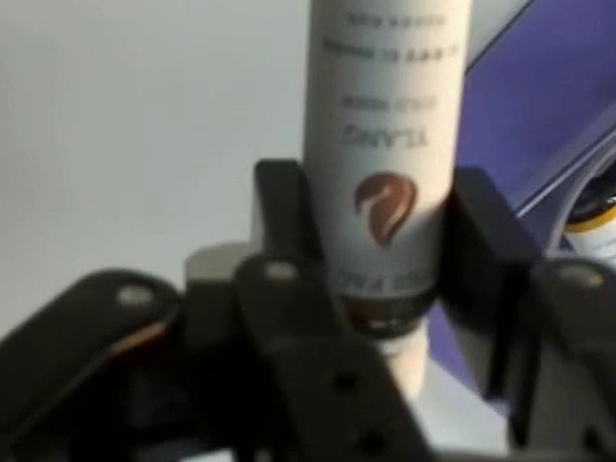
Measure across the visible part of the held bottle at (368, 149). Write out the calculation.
Actual size ~ 2.3 cm
Edge pixels: (304, 145), (456, 156)
Apparent size = sqrt((456 - 304)**2 + (156 - 145)**2) = 152 px
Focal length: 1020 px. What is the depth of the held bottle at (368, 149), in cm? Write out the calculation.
Depth = focal length * actual size / apparent size = 1020 * 2.3 / 152 = 15.4 cm
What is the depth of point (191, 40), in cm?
31.6
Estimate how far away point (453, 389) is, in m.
0.338
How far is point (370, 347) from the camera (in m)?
0.104
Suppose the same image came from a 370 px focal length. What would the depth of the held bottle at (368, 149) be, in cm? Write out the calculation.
Depth = focal length * actual size / apparent size = 370 * 2.3 / 152 = 5.6 cm
